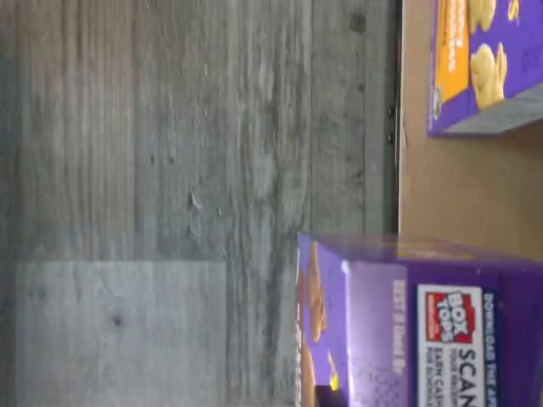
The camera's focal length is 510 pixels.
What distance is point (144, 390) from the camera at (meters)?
Roughly 0.454m from the viewpoint.
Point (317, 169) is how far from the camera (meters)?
About 0.454m.
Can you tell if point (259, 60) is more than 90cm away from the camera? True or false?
False.
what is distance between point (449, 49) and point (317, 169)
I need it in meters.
Somewhere around 0.157m.
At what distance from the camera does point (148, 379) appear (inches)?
17.9in.
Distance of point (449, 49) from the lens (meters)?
Depth: 0.335m.
